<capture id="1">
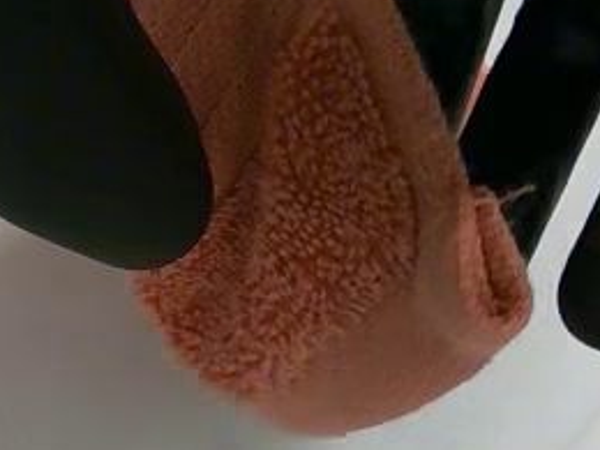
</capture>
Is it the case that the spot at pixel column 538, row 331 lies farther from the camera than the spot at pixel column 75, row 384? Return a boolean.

True

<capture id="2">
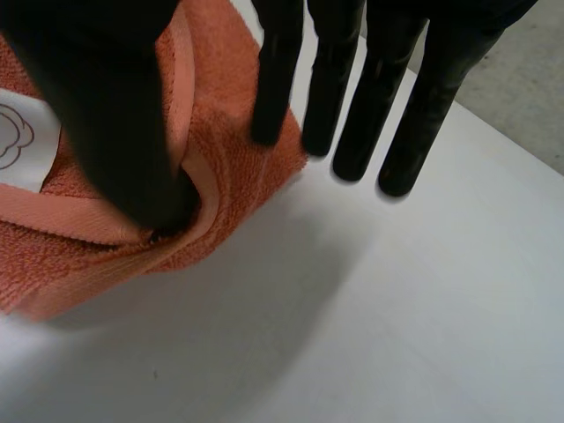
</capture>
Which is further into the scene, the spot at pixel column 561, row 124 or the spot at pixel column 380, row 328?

The spot at pixel column 561, row 124

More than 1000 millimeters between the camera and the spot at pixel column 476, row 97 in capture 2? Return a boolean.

False

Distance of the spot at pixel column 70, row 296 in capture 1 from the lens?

About 274 millimeters

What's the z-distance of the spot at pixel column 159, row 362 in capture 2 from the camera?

About 134 millimeters

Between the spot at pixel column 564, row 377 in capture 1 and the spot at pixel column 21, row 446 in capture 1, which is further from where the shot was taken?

The spot at pixel column 564, row 377 in capture 1

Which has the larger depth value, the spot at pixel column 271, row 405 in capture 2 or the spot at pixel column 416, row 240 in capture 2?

The spot at pixel column 416, row 240 in capture 2

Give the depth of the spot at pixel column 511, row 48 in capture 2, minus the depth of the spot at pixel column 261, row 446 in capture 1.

246 millimeters

